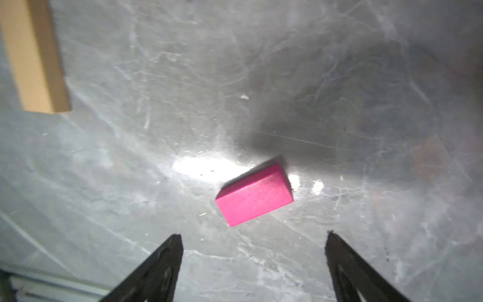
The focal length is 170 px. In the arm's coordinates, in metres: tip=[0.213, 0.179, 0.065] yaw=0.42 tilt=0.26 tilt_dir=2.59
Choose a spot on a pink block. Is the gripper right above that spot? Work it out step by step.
Pink block: at (260, 193)
Where the gripper would land: (255, 199)
Offset right in the image: about 0.004 m
Offset up in the image: about 0.006 m
Image right, in the arm's axes = (cos(yaw), sin(yaw)) = (cos(0.42), sin(0.42)) = (0.913, 0.408)
Image up, in the arm's axes = (-sin(yaw), cos(yaw)) = (-0.408, 0.913)
Move = offset right * image right + offset up * image up = 0.004 * (0.913, 0.408) + 0.006 * (-0.408, 0.913) = (0.001, 0.007) m
Goal = tip + move = (0.213, 0.179) + (0.001, 0.007) = (0.214, 0.186) m
Distance to move = sqrt(0.001^2 + 0.007^2) = 0.007 m
Lined up (within 0.02 m)? 0.007 < 0.02, so yes
